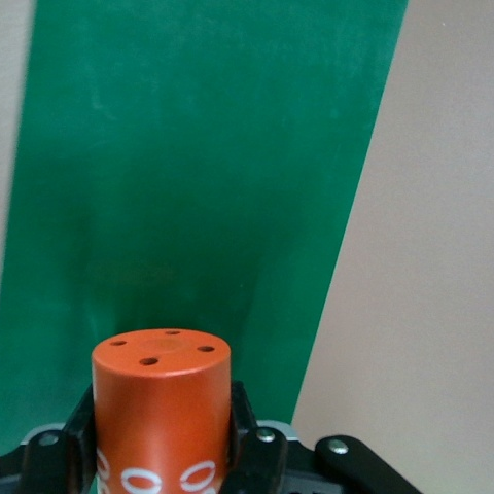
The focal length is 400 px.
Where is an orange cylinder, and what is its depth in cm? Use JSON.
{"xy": [161, 380], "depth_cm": 10.8}
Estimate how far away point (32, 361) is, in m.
0.172
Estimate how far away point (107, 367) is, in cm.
11.6
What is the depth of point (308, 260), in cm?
18.5
